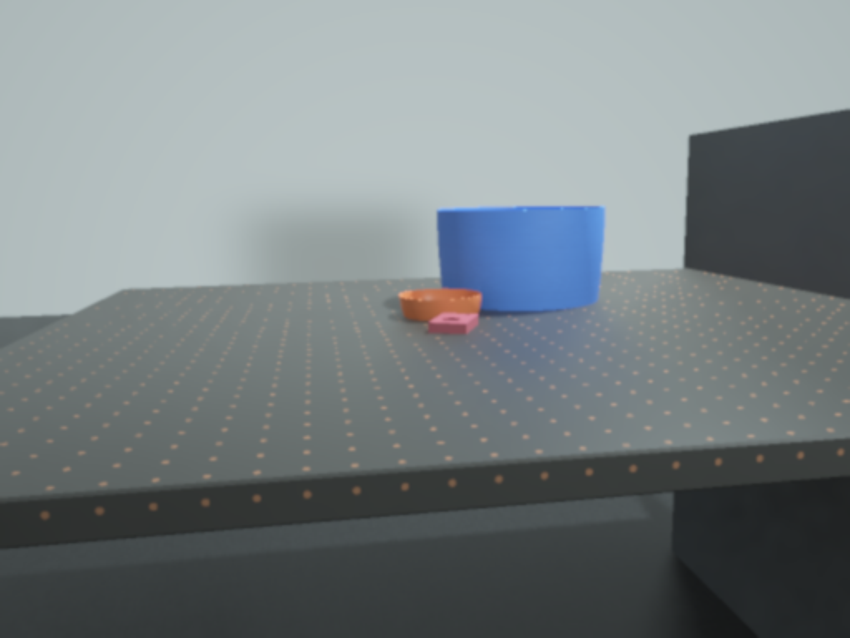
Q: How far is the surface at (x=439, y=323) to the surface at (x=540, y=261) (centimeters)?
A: 20.8 centimeters
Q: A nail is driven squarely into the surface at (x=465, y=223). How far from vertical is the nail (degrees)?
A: 89 degrees
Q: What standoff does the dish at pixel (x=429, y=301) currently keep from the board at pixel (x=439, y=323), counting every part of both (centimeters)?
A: 1.0 centimeters
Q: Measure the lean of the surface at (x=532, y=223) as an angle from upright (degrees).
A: 1 degree
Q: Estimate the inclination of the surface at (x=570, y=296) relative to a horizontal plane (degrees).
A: 84 degrees
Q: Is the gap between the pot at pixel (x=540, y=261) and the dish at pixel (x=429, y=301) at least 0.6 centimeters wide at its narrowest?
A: yes
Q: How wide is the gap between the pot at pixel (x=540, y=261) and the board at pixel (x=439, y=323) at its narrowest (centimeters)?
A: 10.8 centimeters
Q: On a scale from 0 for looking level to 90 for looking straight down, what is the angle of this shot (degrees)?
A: 10 degrees
